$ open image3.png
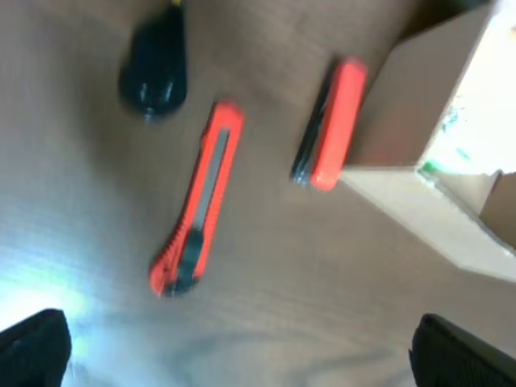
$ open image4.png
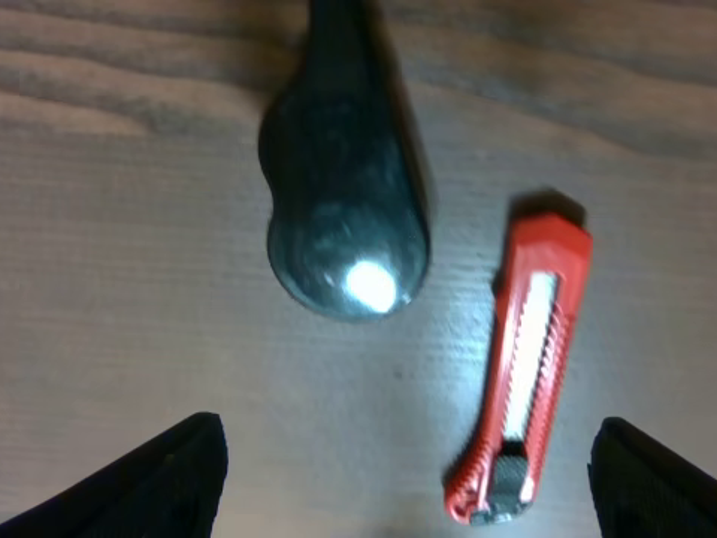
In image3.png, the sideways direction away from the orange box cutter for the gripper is right.
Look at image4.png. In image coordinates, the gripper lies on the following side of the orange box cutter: left.
